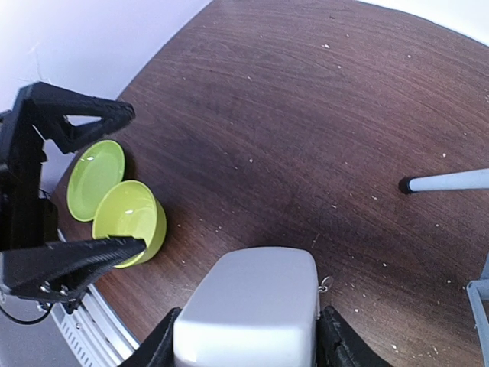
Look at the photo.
<question>Exercise: find the lateral displacement from the fingertips to the tripod leg near (469, 180). Reply in plain English.</question>
<answer>15.8 centimetres right, approximately.</answer>
<question>how far do the fingers have to go forward to get to the tripod leg near (469, 180)
Reply in plain English.</question>
<answer>Approximately 6.7 centimetres.</answer>
<question>In the eye-in-hand camera, how far vertically is the tripod leg near (469, 180) from the gripper's approach line? Reply in plain English.</question>
<answer>Around 3.2 centimetres up, I think.</answer>
